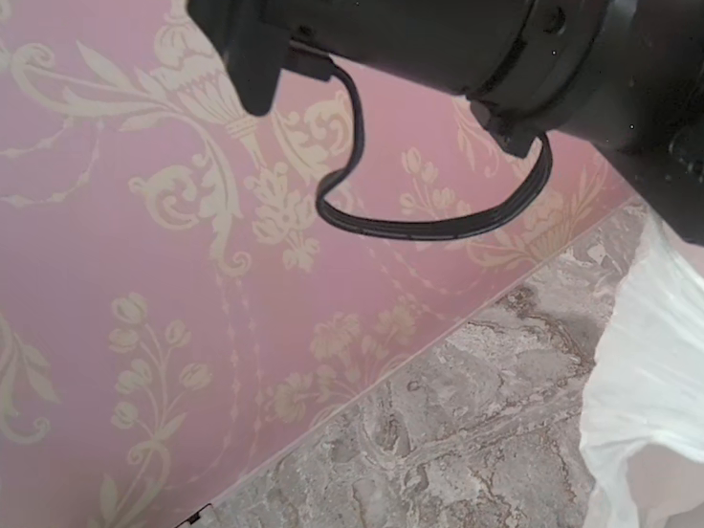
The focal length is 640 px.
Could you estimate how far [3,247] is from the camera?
0.53 m

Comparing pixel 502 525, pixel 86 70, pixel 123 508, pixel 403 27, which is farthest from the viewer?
pixel 123 508

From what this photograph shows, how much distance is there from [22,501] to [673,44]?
0.57 meters

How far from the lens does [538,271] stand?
654 mm

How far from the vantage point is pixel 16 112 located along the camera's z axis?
0.51 m

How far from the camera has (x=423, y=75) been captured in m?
0.15

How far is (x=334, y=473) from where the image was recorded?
20.93 inches

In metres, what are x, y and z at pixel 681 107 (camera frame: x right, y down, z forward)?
(0.085, -0.039, 0.153)

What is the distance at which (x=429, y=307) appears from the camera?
0.69 metres

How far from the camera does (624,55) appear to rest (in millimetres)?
141

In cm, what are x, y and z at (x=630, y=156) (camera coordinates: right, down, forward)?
(7.8, -2.9, 16.9)

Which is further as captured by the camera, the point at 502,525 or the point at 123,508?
the point at 123,508

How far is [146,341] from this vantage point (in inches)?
22.79

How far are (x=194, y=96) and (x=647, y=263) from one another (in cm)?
44.4

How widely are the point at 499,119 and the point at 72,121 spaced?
418 mm

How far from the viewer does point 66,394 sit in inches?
22.27

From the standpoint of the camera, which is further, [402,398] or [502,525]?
[402,398]

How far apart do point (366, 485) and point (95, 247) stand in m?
0.25

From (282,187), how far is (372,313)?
0.15 meters

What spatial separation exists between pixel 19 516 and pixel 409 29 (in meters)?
0.55

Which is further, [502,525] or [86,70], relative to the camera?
[86,70]

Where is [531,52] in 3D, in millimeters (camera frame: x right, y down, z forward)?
(40, -44, 139)

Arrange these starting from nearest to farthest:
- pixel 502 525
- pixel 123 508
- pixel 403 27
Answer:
pixel 403 27 → pixel 502 525 → pixel 123 508
